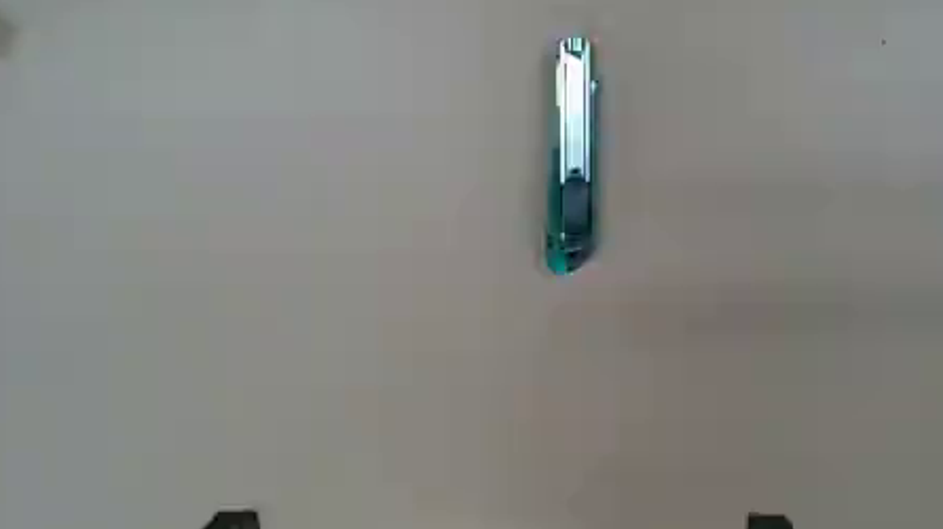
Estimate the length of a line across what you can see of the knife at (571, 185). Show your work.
True size ≈ 16.9 cm
Opposite edges: (569, 272), (576, 37)
Size in the image = √((576 − 569)² + (272 − 37)²) = 235 px
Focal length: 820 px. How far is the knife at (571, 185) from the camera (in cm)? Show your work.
Depth = focal length × true size ÷ size in the image = 820 × 16.9 ÷ 235 = 59.0 cm
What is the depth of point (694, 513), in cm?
65.7
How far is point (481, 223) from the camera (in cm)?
61.7
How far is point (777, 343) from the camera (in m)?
0.635
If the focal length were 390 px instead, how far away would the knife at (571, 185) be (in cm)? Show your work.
Depth = focal length × true size ÷ size in the image = 390 × 16.9 ÷ 235 = 28.0 cm
